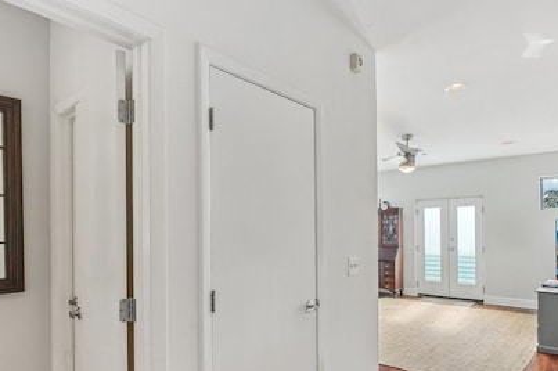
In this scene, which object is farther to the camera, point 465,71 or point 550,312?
point 550,312

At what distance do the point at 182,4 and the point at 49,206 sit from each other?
1594 millimetres

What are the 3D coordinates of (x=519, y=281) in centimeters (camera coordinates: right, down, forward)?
(431, 175, 685)

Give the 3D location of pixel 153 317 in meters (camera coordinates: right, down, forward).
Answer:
(-0.48, 0.51, 1.39)

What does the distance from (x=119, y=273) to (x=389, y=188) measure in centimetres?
783

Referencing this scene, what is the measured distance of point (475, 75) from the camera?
3.63 meters

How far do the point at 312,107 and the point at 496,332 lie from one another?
4.48 m

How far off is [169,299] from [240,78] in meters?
1.07

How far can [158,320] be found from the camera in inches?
55.2

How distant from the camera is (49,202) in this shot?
2.41 metres

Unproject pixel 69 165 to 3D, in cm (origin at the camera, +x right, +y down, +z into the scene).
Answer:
(-121, -11, 219)

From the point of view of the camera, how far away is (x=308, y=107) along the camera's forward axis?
230cm

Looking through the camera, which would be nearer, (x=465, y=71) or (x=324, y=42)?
(x=324, y=42)

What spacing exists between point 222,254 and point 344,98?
1485 millimetres

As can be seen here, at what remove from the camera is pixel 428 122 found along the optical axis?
5.05 metres

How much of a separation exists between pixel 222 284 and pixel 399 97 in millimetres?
3246

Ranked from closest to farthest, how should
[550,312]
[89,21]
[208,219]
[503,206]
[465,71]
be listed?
1. [89,21]
2. [208,219]
3. [465,71]
4. [550,312]
5. [503,206]

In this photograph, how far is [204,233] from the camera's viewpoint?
158 cm

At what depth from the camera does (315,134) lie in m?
2.34

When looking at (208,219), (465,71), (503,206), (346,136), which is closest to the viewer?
(208,219)

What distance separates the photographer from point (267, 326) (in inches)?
73.2

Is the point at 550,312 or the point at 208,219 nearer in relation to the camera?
the point at 208,219

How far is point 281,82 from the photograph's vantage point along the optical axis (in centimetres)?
211
